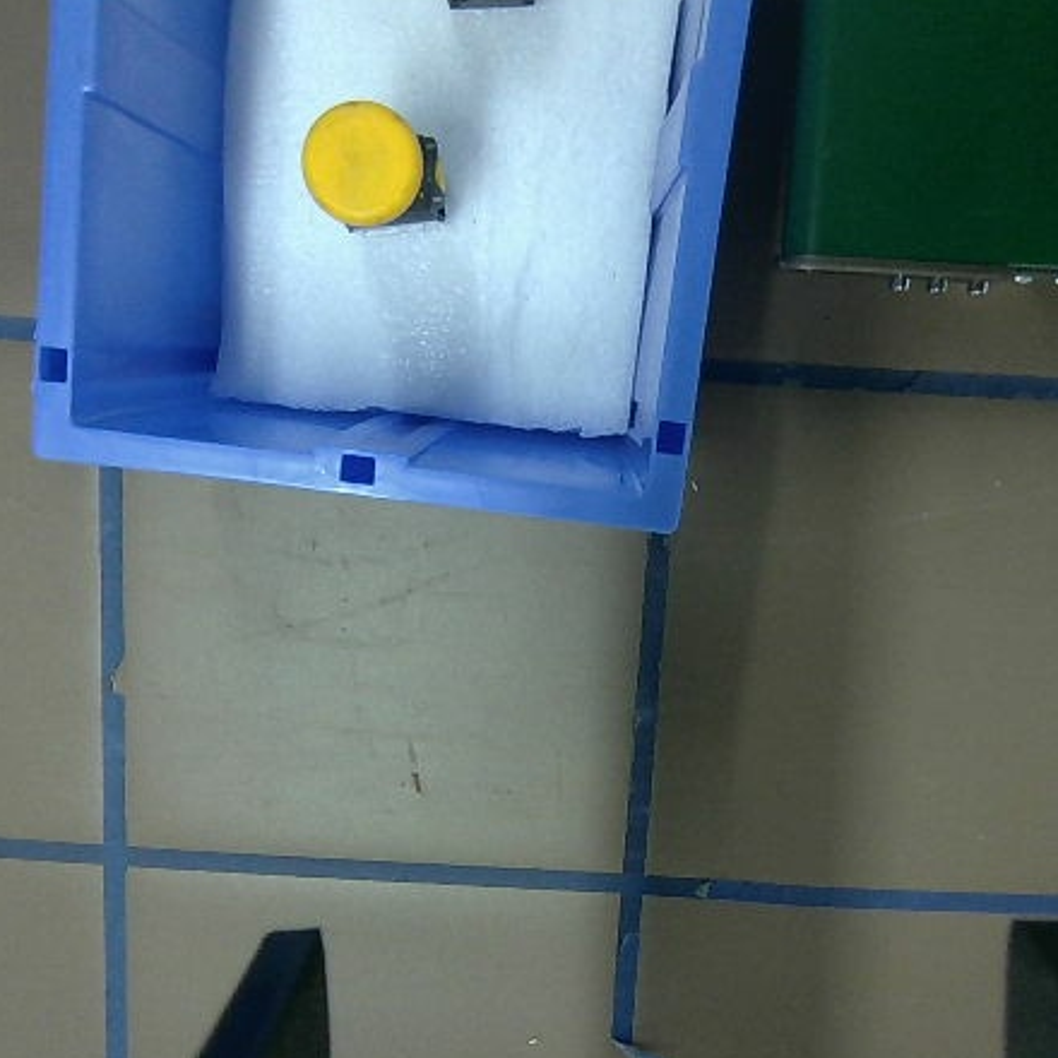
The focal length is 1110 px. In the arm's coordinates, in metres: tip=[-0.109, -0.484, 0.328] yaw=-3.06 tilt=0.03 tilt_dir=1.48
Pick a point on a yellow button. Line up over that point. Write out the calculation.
Yellow button: at (364, 164)
Going straight down, the gripper lands at: (608, 578)
Error right in the image ≈ -0.078 m
Error up in the image ≈ 0.155 m
Image right, in the arm's axes = (cos(yaw), sin(yaw)) = (cos(-3.06), sin(-3.06)) = (-0.997, -0.082)
Image up, in the arm's axes = (-sin(yaw), cos(yaw)) = (0.082, -0.997)
Move = error right · image right + error up · image up = -0.078 · (-0.997, -0.082) + 0.155 · (0.082, -0.997) = (0.090, -0.148) m
New position = tip + move = (-0.109, -0.484) + (0.090, -0.148) = (-0.019, -0.632) m
Length of the move = √(0.090² + (-0.148)²) = 0.173 m
Lined up before moving (within 0.02 m)? 0.173 ≥ 0.02, so no
